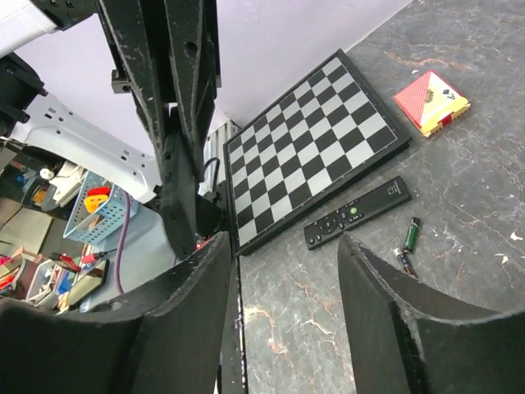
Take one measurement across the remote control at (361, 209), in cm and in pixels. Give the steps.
Real span ≈ 14.9 cm
Edge pixels: (305, 238), (405, 187)
Span in the image = √((405 - 305)² + (238 - 187)²) = 112 px
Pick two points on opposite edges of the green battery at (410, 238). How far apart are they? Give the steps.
Real span ≈ 4.2 cm
Edge pixels: (407, 252), (416, 217)
Span in the image = √((416 - 407)² + (252 - 217)²) = 36 px
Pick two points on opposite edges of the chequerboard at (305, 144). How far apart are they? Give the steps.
Real span ≈ 30.0 cm
Edge pixels: (231, 196), (375, 96)
Span in the image = √((375 - 231)² + (196 - 96)²) = 175 px
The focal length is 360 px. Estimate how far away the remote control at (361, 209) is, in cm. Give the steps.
Depth = focal length × real span / span in the image = 360 × 14.9 / 112 = 47.9 cm
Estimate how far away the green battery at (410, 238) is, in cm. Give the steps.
Depth = focal length × real span / span in the image = 360 × 4.2 / 36 = 42.0 cm
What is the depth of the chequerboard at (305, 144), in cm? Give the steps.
Depth = focal length × real span / span in the image = 360 × 30.0 / 175 = 61.7 cm
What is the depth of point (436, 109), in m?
0.452
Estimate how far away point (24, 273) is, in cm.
310.5
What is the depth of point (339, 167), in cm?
51.4
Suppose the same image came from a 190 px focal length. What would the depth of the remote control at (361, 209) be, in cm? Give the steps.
Depth = focal length × real span / span in the image = 190 × 14.9 / 112 = 25.3 cm
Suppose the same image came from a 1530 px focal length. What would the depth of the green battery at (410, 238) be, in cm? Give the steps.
Depth = focal length × real span / span in the image = 1530 × 4.2 / 36 = 178.5 cm
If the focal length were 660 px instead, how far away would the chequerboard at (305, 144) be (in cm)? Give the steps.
Depth = focal length × real span / span in the image = 660 × 30.0 / 175 = 113.1 cm
